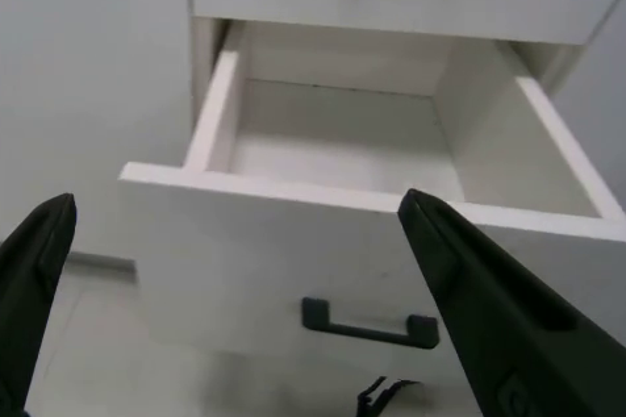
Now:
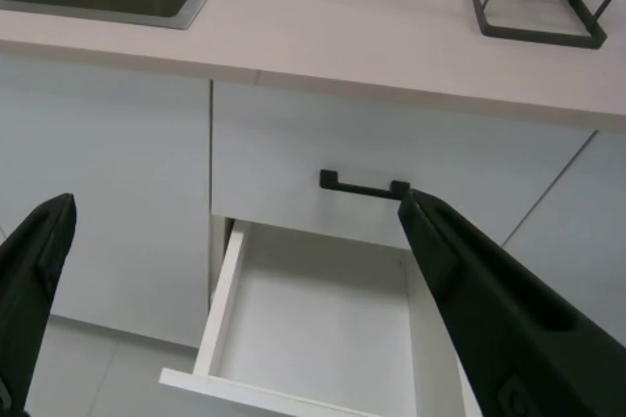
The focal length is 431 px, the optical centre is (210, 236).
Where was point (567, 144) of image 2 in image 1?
out of view
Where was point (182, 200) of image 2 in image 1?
out of view
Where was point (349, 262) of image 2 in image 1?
[371, 125]
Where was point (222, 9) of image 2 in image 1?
out of view
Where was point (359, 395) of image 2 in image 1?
hidden
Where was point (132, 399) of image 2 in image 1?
[107, 338]
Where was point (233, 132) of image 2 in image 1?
out of view
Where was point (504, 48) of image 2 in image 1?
out of view
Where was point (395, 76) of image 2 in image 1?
out of view
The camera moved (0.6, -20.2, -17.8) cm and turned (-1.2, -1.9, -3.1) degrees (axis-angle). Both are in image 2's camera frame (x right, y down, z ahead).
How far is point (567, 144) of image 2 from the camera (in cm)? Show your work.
Same point in image 1: out of view, so can't triangulate
Depth by eye ≈ 40.8 cm
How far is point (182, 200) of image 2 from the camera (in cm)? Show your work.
Same point in image 1: out of view, so can't triangulate
Depth by eye ≈ 59.1 cm
